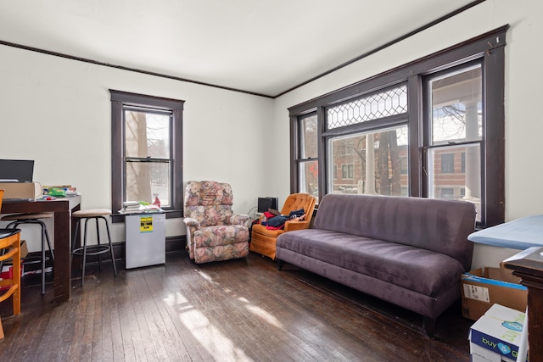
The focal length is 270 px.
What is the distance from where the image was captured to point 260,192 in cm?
519

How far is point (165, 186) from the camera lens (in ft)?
14.3

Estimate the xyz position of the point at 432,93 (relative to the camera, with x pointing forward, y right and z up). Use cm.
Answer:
(299, 176, 96)

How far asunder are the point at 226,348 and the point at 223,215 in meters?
2.66

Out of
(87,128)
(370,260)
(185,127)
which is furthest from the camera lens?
(185,127)

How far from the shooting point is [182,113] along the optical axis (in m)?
4.37

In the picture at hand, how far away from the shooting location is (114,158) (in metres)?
3.83

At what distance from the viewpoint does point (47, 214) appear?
3.20m

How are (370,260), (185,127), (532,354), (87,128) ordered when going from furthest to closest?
1. (185,127)
2. (87,128)
3. (370,260)
4. (532,354)

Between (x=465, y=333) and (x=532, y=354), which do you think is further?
(x=465, y=333)

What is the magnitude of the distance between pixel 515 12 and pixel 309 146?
291cm

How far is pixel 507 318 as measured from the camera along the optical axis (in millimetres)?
1667

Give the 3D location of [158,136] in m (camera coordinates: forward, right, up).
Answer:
(4.32, -1.79, 0.71)

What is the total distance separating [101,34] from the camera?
3.02 m

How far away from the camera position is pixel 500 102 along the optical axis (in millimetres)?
2348

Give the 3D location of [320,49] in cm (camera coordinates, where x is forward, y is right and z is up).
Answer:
(342, 61, 165)

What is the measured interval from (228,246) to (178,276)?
77 centimetres

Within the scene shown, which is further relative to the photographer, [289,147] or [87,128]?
[289,147]

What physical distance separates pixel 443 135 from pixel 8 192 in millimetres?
4184

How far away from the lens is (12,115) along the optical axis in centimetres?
325

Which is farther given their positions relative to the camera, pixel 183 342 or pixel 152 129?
pixel 152 129

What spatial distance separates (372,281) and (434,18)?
2.65 meters

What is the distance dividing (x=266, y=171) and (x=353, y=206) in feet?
7.45
